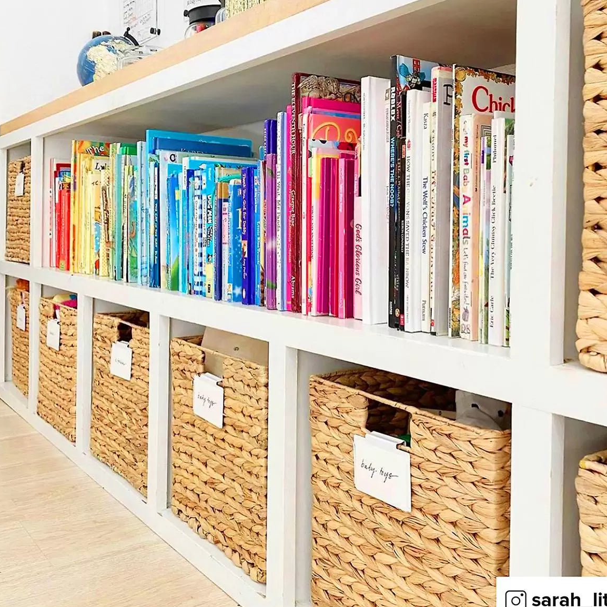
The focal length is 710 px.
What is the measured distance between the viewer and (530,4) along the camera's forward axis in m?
0.65

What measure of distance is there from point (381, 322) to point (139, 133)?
1.22 meters

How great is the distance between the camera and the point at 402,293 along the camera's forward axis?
0.87 m

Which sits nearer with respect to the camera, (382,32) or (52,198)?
(382,32)

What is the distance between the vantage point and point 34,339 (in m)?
2.03

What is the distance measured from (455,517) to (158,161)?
3.23 feet

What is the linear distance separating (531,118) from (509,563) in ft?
1.40

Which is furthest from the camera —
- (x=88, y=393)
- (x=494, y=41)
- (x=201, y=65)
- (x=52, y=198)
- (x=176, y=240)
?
(x=52, y=198)

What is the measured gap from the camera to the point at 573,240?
26.6 inches

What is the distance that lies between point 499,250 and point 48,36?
2318 mm

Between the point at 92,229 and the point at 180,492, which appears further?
the point at 92,229

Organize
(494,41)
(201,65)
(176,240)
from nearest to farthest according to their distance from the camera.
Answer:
(494,41)
(201,65)
(176,240)

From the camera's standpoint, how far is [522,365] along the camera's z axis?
0.66 metres

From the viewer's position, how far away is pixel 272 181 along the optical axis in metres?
1.10

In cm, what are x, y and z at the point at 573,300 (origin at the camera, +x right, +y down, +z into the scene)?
(26, 0, 68)

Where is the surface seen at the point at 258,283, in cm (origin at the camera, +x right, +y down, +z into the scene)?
(-8, -3, 118)

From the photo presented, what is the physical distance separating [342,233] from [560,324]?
0.39 meters

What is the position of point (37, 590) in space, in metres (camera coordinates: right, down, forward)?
(-0.42, 0.45, 1.11)

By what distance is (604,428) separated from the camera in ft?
2.30

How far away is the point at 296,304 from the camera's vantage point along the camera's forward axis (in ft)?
3.45

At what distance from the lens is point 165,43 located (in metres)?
2.34

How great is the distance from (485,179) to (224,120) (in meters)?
1.04

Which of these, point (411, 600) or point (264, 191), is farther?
point (264, 191)
